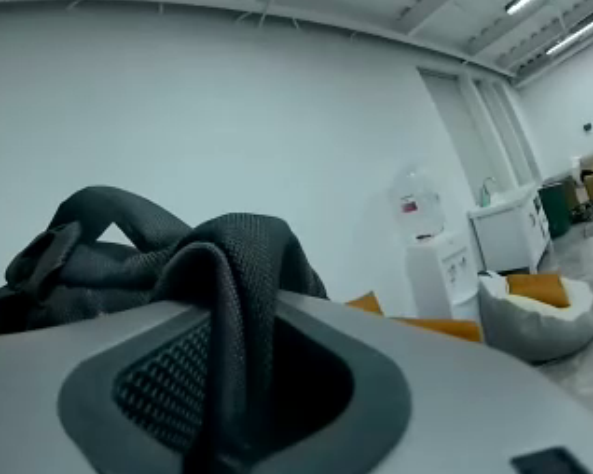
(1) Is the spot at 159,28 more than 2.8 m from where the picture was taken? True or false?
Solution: False.
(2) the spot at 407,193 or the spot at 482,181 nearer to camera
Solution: Looks like the spot at 407,193.
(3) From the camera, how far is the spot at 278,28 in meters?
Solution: Somewhere near 1.81 m.
